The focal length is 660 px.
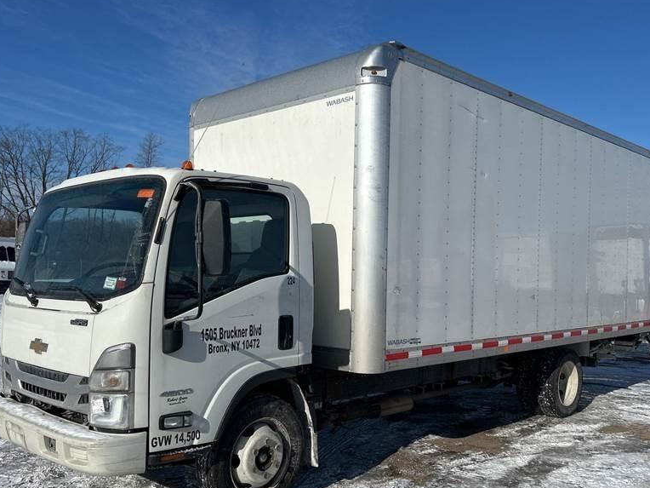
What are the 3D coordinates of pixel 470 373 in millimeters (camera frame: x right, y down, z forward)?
(1571, 1393, 7038)

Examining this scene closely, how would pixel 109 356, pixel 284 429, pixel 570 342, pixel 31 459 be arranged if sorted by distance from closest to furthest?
pixel 109 356, pixel 284 429, pixel 31 459, pixel 570 342

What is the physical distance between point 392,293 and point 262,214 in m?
1.27

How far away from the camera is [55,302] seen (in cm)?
452

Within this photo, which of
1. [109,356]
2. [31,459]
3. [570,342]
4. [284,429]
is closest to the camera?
[109,356]

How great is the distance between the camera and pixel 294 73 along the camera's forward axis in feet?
19.4

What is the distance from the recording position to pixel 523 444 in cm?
718

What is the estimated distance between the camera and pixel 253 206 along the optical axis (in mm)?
4986

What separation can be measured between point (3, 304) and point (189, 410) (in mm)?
1922

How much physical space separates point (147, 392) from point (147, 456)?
0.42 meters

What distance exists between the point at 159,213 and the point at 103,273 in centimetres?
56

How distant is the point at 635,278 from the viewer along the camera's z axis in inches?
381

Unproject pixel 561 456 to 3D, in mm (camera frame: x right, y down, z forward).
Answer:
(2441, 2190, 6688)

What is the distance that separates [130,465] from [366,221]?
8.14 ft

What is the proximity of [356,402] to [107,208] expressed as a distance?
2.82 metres

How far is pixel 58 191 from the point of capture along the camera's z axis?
5.30 metres

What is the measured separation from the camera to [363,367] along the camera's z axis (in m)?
5.23

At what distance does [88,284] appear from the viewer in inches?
174

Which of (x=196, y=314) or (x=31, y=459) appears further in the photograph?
(x=31, y=459)

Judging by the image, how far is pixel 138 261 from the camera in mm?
4266

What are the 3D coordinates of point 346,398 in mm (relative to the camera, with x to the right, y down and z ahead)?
(193, 1373, 5820)

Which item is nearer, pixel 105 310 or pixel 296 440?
pixel 105 310

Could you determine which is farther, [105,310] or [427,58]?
[427,58]
